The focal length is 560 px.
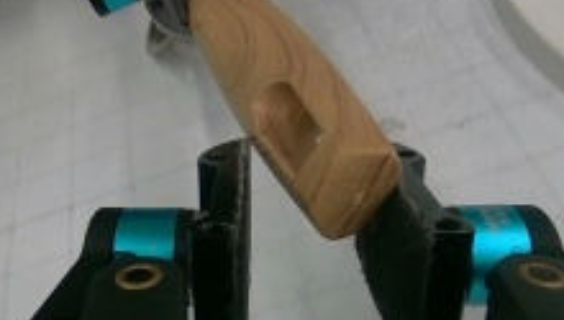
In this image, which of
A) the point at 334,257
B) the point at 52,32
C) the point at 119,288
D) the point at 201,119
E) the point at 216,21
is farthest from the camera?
the point at 52,32

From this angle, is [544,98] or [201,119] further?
[201,119]

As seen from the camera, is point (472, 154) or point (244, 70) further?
point (472, 154)

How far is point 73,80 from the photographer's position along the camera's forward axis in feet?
0.767

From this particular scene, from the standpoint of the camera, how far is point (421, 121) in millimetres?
177

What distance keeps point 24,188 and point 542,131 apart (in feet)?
0.579

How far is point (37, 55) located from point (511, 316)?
0.242 meters

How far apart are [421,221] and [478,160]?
0.316 feet

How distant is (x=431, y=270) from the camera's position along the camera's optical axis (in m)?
0.073

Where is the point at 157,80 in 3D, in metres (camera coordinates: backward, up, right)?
(-0.220, 0.032, -0.050)

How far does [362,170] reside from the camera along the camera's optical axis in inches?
3.34

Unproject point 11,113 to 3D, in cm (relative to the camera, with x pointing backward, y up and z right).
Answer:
(-23.1, 2.0, -11.5)

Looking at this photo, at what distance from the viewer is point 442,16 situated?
20.2 centimetres

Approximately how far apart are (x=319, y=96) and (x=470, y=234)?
32 millimetres

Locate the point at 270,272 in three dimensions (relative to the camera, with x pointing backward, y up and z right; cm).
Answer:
(-15.8, -3.2, -0.4)

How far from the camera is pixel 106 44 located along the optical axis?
0.242 metres

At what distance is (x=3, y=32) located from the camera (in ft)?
0.888

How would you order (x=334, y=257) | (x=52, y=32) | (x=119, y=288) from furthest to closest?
(x=52, y=32)
(x=334, y=257)
(x=119, y=288)

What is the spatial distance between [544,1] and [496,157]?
5.6cm

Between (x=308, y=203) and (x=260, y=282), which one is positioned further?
(x=260, y=282)

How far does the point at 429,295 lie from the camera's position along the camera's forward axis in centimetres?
7.5

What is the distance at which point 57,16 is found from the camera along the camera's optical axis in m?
0.267

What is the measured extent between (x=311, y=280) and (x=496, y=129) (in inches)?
2.80
